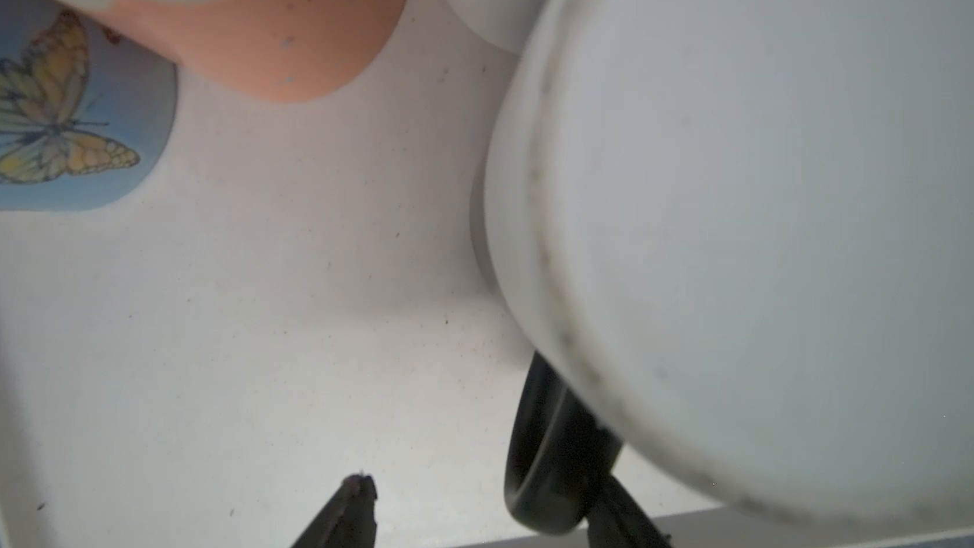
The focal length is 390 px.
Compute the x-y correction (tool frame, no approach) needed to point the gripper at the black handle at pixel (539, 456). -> right by 14 millimeters and up by 16 millimeters
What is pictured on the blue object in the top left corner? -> It has a picture of a yellow and orange butterfly on it.
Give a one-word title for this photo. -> Kitchenware
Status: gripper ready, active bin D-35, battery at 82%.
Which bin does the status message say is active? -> Bin D-35
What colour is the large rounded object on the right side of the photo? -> The large rounded object on the right is white.
